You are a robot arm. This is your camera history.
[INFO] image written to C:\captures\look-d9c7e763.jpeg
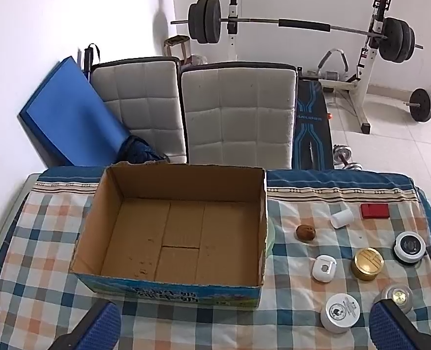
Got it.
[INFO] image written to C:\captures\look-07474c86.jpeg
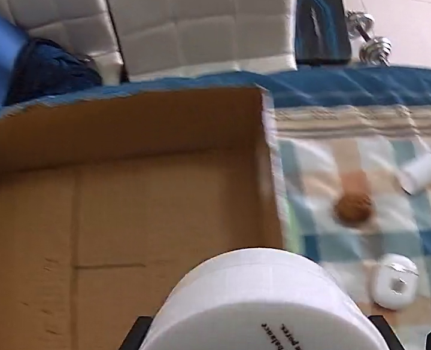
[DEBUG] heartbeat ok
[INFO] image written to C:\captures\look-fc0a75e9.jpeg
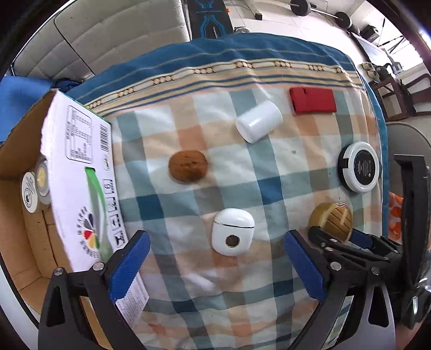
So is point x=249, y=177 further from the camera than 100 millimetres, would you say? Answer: yep
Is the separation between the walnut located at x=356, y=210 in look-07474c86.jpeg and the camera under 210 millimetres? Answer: nope
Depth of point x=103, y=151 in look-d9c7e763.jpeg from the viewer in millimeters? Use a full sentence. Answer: Looking through the camera, point x=103, y=151 in look-d9c7e763.jpeg is about 1087 millimetres away.
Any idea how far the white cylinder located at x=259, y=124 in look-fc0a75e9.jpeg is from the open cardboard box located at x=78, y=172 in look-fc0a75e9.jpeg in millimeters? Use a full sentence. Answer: Measured point to point, the white cylinder located at x=259, y=124 in look-fc0a75e9.jpeg and the open cardboard box located at x=78, y=172 in look-fc0a75e9.jpeg are 177 millimetres apart.
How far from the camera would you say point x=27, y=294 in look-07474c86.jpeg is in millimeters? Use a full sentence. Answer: From the lens, point x=27, y=294 in look-07474c86.jpeg is about 350 millimetres away.
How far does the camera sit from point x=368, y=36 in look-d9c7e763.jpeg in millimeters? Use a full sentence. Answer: Point x=368, y=36 in look-d9c7e763.jpeg has a depth from the camera of 1743 millimetres.
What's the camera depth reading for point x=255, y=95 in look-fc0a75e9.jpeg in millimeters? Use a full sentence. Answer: Point x=255, y=95 in look-fc0a75e9.jpeg sits 172 millimetres from the camera.
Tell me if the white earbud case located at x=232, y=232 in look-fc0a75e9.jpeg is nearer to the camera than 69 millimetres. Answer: nope
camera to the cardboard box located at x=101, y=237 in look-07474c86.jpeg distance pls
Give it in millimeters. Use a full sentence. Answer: Looking through the camera, the cardboard box located at x=101, y=237 in look-07474c86.jpeg is about 372 millimetres away.
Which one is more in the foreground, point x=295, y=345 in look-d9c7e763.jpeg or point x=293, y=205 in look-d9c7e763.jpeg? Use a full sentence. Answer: Measured from the camera, the closer of point x=295, y=345 in look-d9c7e763.jpeg and point x=293, y=205 in look-d9c7e763.jpeg is point x=295, y=345 in look-d9c7e763.jpeg.
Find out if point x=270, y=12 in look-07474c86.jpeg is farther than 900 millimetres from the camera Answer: nope
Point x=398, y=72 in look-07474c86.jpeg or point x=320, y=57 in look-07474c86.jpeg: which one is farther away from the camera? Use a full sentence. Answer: Comparing how far point x=398, y=72 in look-07474c86.jpeg and point x=320, y=57 in look-07474c86.jpeg are from the camera, the farther is point x=320, y=57 in look-07474c86.jpeg.
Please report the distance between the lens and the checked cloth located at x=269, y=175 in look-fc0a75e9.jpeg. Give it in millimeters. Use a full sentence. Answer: Judging by eye, the checked cloth located at x=269, y=175 in look-fc0a75e9.jpeg is 181 millimetres from the camera.
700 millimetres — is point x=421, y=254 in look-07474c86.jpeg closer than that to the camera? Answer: yep
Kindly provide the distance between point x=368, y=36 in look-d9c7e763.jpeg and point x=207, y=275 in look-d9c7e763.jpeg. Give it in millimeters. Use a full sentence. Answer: The real-world distance between point x=368, y=36 in look-d9c7e763.jpeg and point x=207, y=275 in look-d9c7e763.jpeg is approximately 1977 millimetres.
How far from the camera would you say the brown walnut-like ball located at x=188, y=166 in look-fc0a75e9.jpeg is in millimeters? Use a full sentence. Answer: The camera sees the brown walnut-like ball located at x=188, y=166 in look-fc0a75e9.jpeg at a depth of 160 millimetres.
